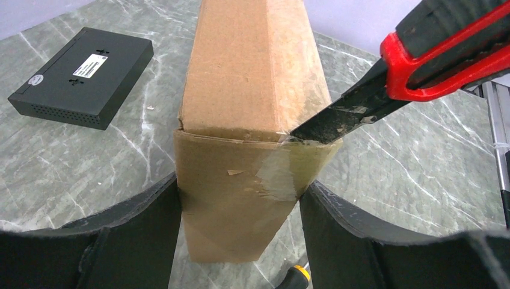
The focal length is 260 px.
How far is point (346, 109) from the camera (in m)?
0.083
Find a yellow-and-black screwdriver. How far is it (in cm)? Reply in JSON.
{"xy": [300, 272], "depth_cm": 22.2}
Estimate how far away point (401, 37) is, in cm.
6.8
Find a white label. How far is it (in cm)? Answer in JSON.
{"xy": [94, 61], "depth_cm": 33.4}
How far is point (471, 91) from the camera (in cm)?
49.5
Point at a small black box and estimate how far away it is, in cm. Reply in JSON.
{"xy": [75, 93], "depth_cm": 29.8}
